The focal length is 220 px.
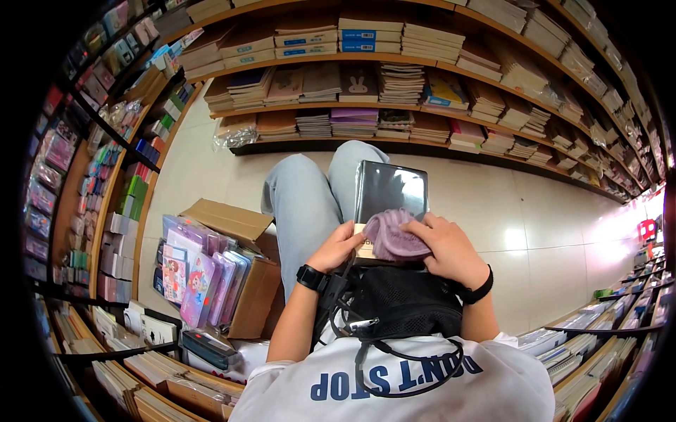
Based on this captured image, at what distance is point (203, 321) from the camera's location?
0.45m

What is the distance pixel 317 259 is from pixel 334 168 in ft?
0.75

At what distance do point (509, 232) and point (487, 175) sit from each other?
0.34 m

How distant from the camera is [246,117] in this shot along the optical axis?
0.81m

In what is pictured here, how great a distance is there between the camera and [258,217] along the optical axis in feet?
2.36

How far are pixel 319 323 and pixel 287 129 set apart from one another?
2.649 feet

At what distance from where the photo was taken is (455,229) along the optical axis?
1.081 ft

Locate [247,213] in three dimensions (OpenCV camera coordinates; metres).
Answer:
(-0.384, -0.030, 0.725)

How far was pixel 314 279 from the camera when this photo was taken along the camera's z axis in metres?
0.36

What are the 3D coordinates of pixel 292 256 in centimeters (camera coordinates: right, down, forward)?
(-11.7, 6.7, 41.2)

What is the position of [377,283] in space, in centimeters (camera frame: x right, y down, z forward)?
(4.3, 10.3, 35.4)

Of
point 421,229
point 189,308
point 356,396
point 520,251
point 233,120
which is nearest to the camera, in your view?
point 356,396

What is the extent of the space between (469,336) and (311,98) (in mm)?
854

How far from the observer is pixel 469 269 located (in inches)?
10.99

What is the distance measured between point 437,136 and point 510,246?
700 millimetres

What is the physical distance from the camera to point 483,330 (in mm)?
288

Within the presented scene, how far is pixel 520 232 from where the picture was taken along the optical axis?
3.078 ft

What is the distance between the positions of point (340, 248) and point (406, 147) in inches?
30.83

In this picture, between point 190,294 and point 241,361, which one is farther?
point 241,361

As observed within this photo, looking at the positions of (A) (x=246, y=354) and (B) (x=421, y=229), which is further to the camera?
(A) (x=246, y=354)

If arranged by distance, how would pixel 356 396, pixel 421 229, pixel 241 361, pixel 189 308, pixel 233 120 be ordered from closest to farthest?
pixel 356 396 → pixel 421 229 → pixel 189 308 → pixel 241 361 → pixel 233 120

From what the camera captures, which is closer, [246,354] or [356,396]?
[356,396]

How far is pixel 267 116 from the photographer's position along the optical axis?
2.898 ft
